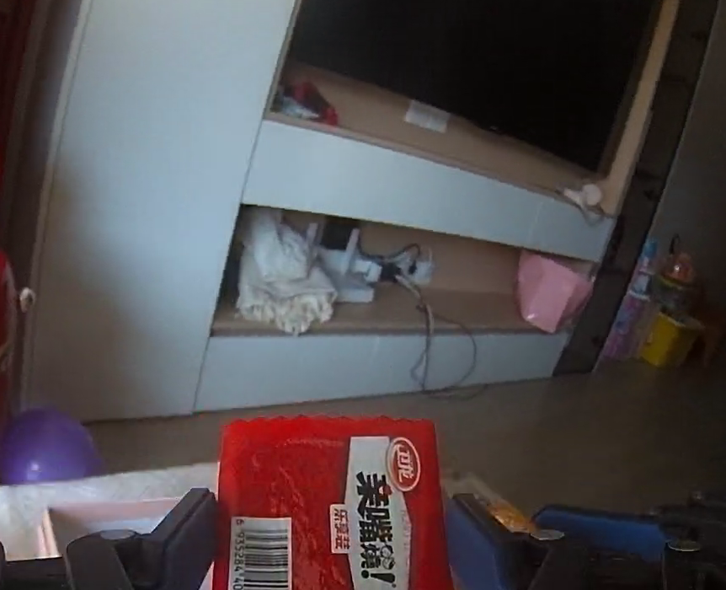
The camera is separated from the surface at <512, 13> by 1.84m.
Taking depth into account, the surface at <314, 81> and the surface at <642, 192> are 1.81m apart.
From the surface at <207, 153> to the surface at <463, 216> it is 0.90m.
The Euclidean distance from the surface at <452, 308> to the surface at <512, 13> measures 1.05m.
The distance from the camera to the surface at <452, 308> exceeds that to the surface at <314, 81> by 0.72m.
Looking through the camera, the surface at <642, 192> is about 2.70m away.
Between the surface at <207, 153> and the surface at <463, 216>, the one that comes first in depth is the surface at <207, 153>.
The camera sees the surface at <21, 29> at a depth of 1.19m.
